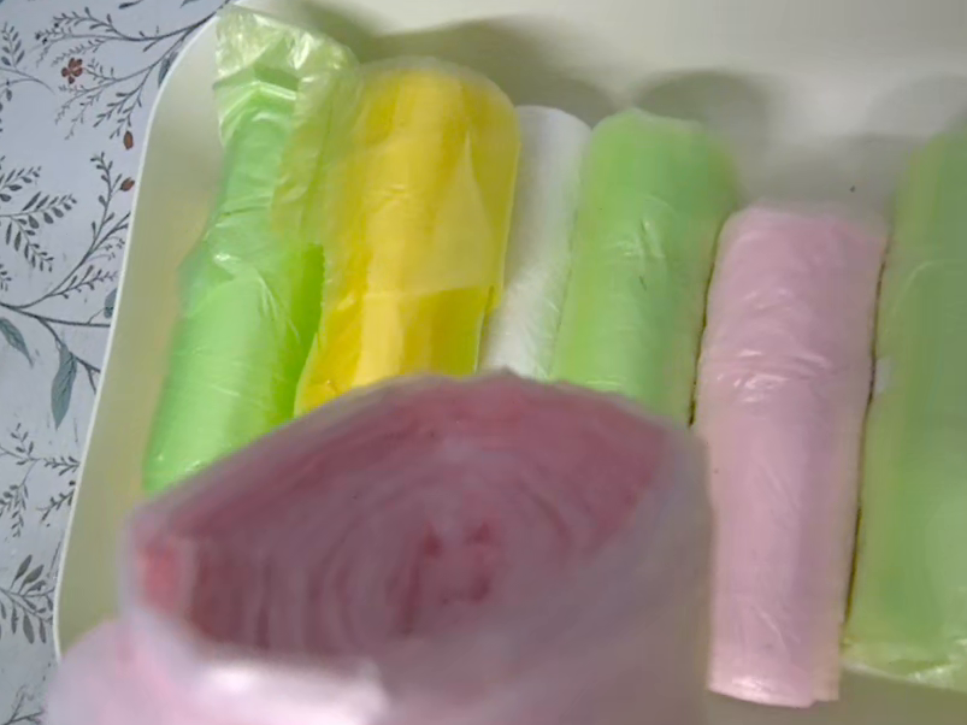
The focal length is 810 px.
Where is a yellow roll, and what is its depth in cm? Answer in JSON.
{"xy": [418, 176], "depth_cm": 23.6}
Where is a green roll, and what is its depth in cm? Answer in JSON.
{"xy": [659, 171], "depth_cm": 25.0}
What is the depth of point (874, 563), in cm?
22.2
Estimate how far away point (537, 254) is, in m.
0.27
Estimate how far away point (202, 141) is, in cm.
30.2
